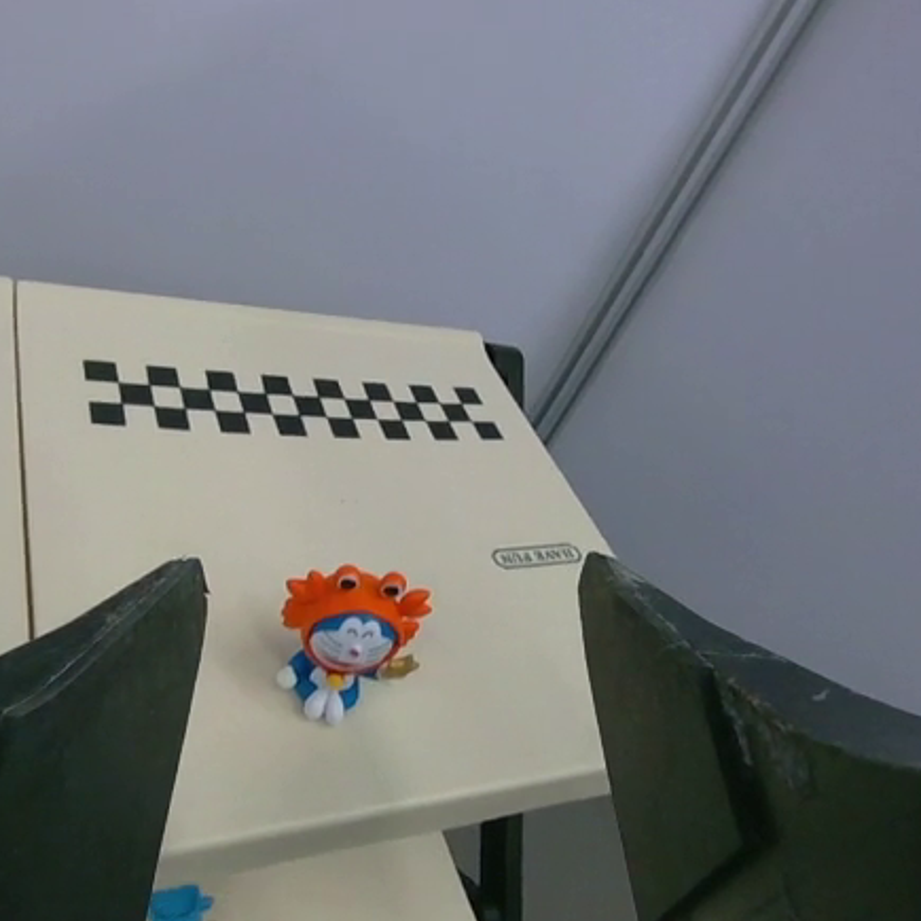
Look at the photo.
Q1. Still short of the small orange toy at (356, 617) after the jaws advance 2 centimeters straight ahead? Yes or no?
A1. yes

